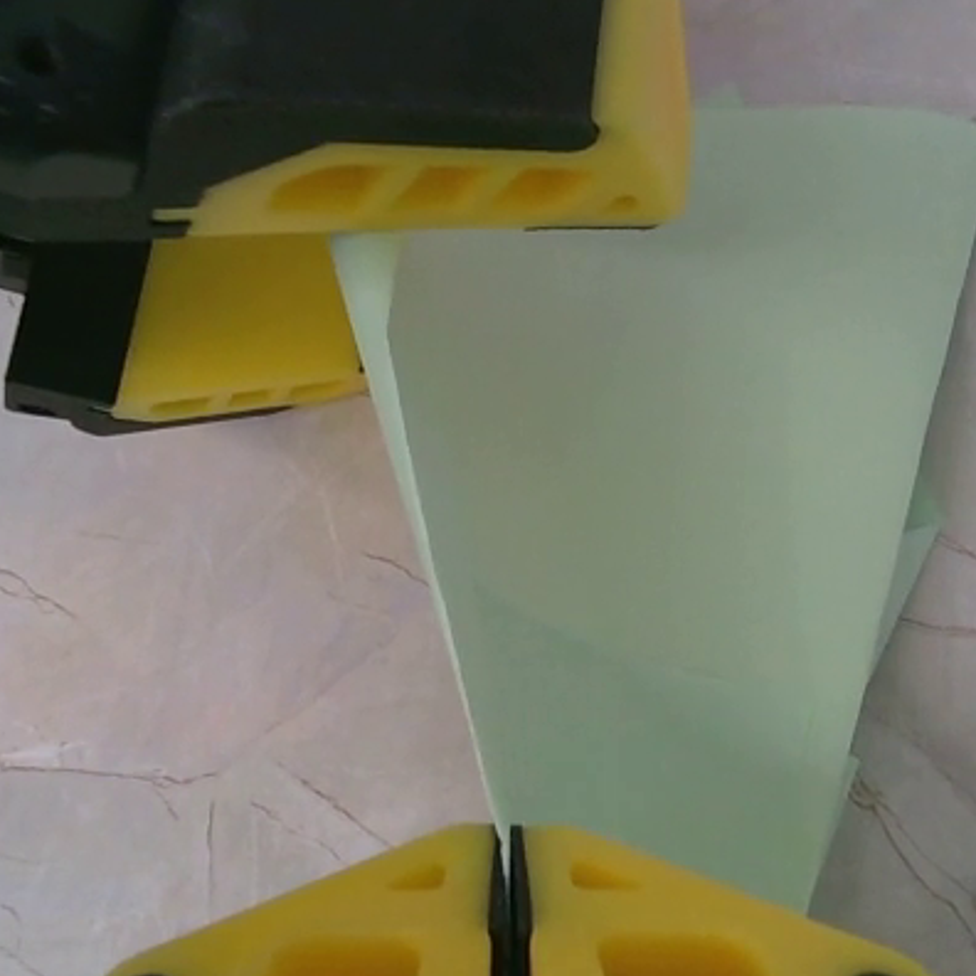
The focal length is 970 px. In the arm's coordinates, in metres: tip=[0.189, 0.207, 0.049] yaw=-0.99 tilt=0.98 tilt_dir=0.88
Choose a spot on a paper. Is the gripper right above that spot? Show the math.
Paper: pixel (659, 430)
Where the gripper would land: (643, 903)
Error right in the image ~ 0.013 m
Error up in the image ~ 0.060 m
Image right, in the arm's axes = (cos(yaw), sin(yaw)) = (cos(-0.99), sin(-0.99)) = (0.549, -0.836)
Image up, in the arm's axes = (-sin(yaw), cos(yaw)) = (0.836, 0.549)
Move = error right * image right + error up * image up = 0.013 * (0.549, -0.836) + 0.060 * (0.836, 0.549) = (0.057, 0.022) m
New position = tip + move = (0.189, 0.207) + (0.057, 0.022) = (0.246, 0.229) m
Distance to move = sqrt(0.057**2 + 0.022**2) = 0.061 m
Lined up (within 0.02 m)? 0.061 >= 0.02, so no
